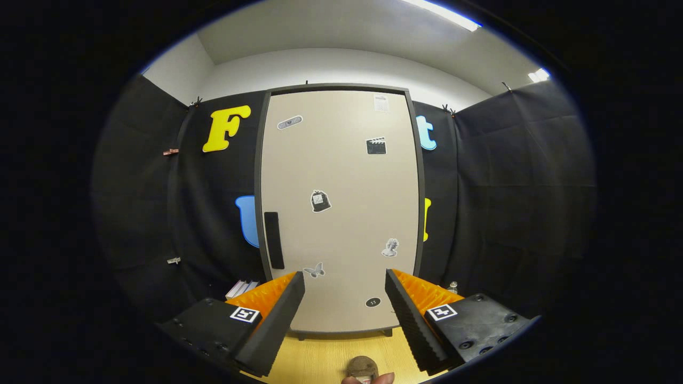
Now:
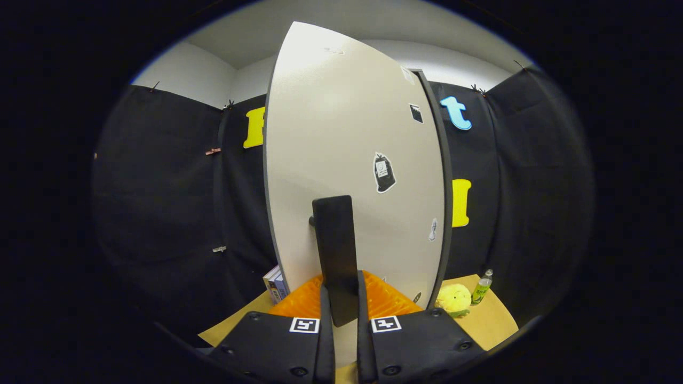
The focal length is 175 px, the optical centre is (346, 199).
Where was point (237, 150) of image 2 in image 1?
[195, 153]
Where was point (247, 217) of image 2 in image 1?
[201, 223]
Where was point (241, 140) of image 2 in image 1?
[201, 143]
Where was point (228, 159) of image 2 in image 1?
[185, 162]
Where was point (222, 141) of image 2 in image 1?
[181, 141]
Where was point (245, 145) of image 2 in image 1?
[204, 148]
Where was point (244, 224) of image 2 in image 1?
[198, 230]
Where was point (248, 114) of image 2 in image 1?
[213, 114]
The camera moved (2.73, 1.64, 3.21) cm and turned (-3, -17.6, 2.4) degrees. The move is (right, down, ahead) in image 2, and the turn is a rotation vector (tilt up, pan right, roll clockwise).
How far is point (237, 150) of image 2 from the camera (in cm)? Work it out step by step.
In image 1: (195, 153)
Lens distortion: too large to triangulate
Estimated depth ~ 88.0 cm
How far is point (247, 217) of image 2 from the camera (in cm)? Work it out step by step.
In image 1: (201, 223)
Lens distortion: too large to triangulate
Estimated depth ~ 85.1 cm
